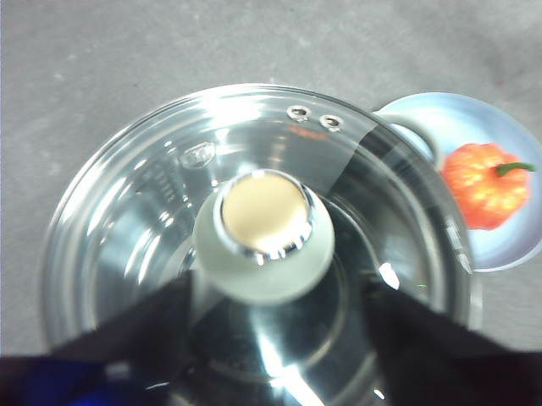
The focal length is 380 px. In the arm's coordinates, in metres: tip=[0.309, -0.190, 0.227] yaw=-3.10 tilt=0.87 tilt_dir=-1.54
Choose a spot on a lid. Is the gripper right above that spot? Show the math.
Lid: pixel (277, 194)
Where the gripper would land: (273, 364)
Gap right in the image ~ 0.000 m
Gap up in the image ~ 0.047 m
Image right, in the arm's axes = (cos(yaw), sin(yaw)) = (cos(-3.10), sin(-3.10)) = (-0.999, -0.042)
Image up, in the arm's axes = (-sin(yaw), cos(yaw)) = (0.042, -0.999)
Move = gap right * image right + gap up * image up = 0.000 * (-0.999, -0.042) + 0.047 * (0.042, -0.999) = (0.002, -0.047) m
Goal = tip + move = (0.309, -0.190) + (0.002, -0.047) = (0.311, -0.237) m
Length of the move = sqrt(0.002**2 + (-0.047)**2) = 0.047 m
Lined up (within 0.02 m)? 0.047 >= 0.02, so no
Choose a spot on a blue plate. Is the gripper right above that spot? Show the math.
Blue plate: pixel (461, 120)
Where the gripper would land: (273, 364)
Gap right in the image ~ 0.215 m
Gap up in the image ~ 0.259 m
Image right, in the arm's axes = (cos(yaw), sin(yaw)) = (cos(-3.10), sin(-3.10)) = (-0.999, -0.042)
Image up, in the arm's axes = (-sin(yaw), cos(yaw)) = (0.042, -0.999)
Move = gap right * image right + gap up * image up = 0.215 * (-0.999, -0.042) + 0.259 * (0.042, -0.999) = (-0.204, -0.268) m
Goal = tip + move = (0.309, -0.190) + (-0.204, -0.268) = (0.105, -0.458) m
Length of the move = sqrt((-0.204)**2 + (-0.268)**2) = 0.337 m
Lined up (within 0.02 m)? 0.337 >= 0.02, so no
